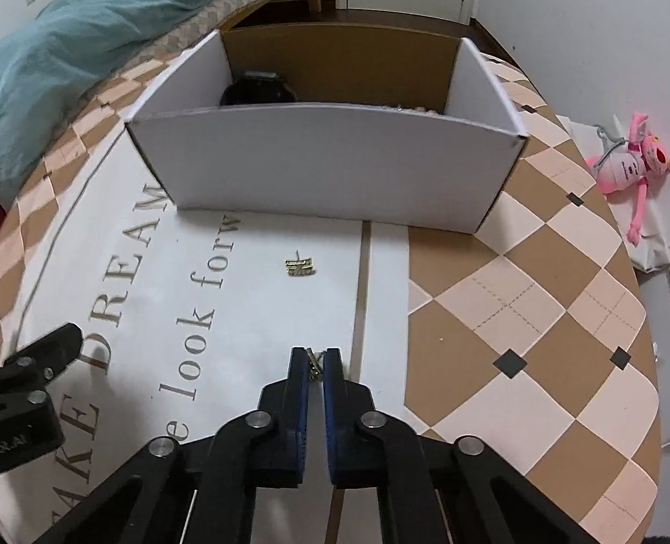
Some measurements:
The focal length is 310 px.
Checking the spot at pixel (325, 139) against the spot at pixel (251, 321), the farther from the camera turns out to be the spot at pixel (251, 321).
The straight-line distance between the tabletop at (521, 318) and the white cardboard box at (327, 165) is 12 cm.
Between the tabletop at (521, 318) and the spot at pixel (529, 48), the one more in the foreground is the tabletop at (521, 318).
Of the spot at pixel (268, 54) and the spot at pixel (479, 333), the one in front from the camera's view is the spot at pixel (479, 333).
